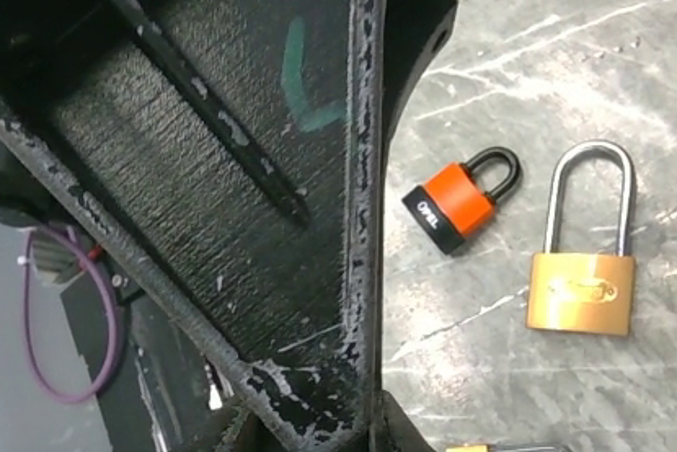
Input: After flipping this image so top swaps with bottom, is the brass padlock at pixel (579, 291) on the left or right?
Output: right
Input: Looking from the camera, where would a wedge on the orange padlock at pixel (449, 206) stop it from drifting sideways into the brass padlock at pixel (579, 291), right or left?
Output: right
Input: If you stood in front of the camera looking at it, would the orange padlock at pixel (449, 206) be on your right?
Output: no
